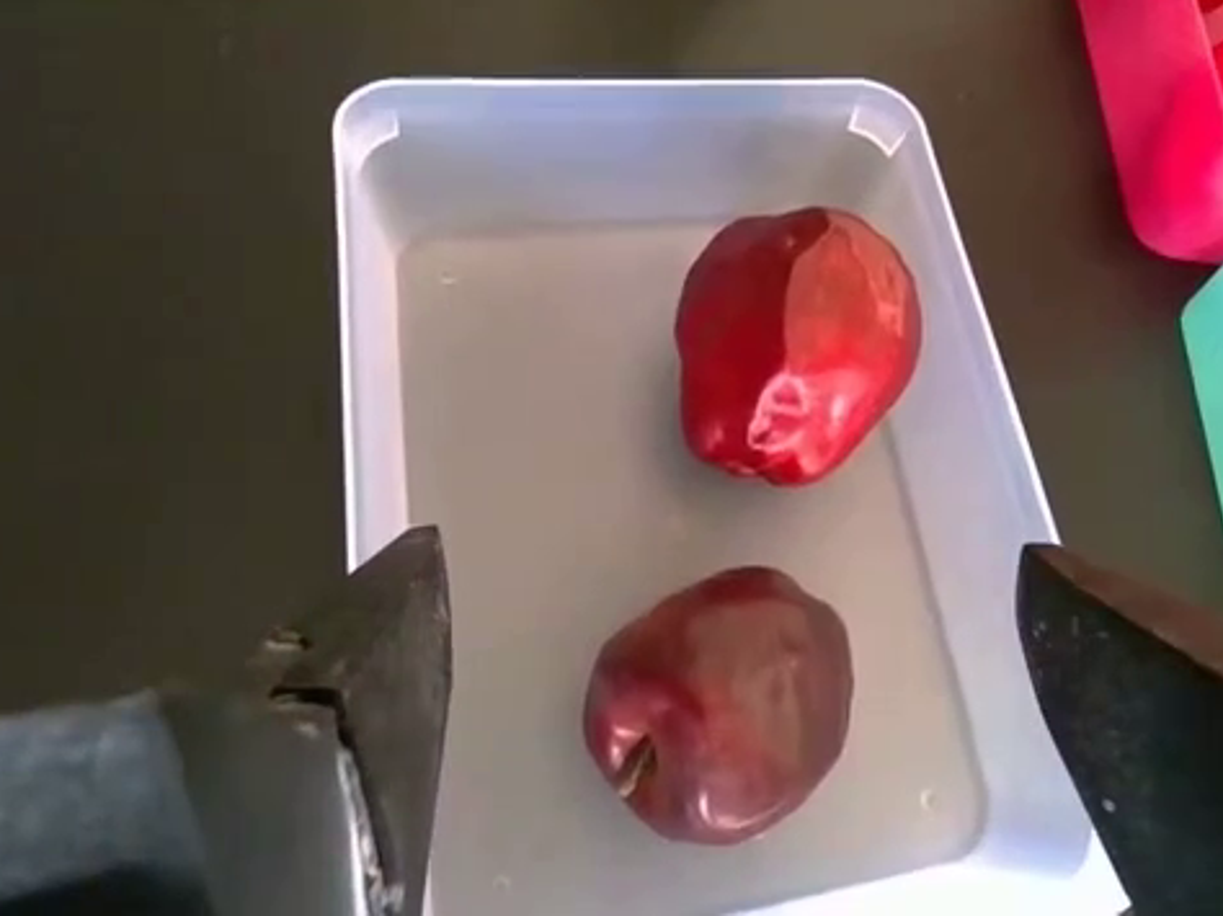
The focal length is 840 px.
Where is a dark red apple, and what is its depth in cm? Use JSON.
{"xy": [718, 695], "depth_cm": 21.0}
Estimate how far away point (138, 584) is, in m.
0.257
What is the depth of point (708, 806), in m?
0.211
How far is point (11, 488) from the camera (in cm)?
26.0
